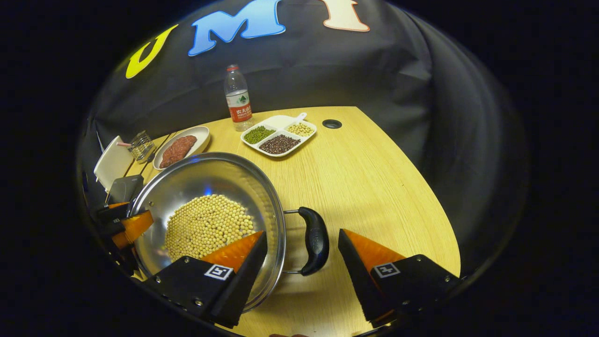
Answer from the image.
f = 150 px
Determine whether pixel 266,85 or pixel 244,218 is closer to the camera.
A. pixel 266,85
B. pixel 244,218
Answer:
B
Estimate the camera's range to pixel 378,120.
A. 30 cm
B. 50 cm
Answer:
B
At what distance from the camera does pixel 221,77 appear?
A. 61 cm
B. 36 cm
Answer:
B
